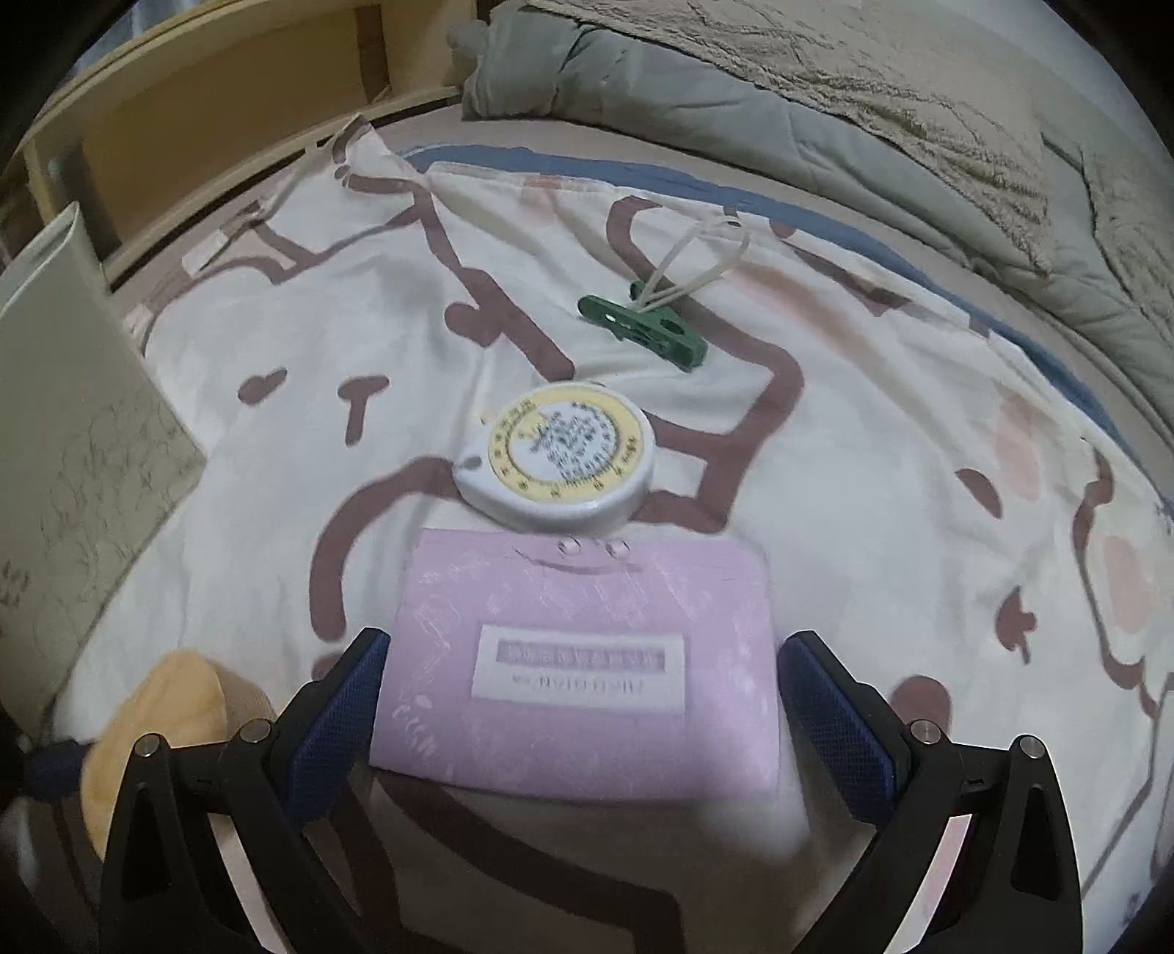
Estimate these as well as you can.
1. Reading the image from its top edge downward, does the purple card seen at (601, 671) come after the round white tape measure?
A) yes
B) no
A
2. If this picture were rotated 90 degrees clockwise, which of the round white tape measure or the purple card seen at (601, 671) would be further left?
A) the round white tape measure
B) the purple card
B
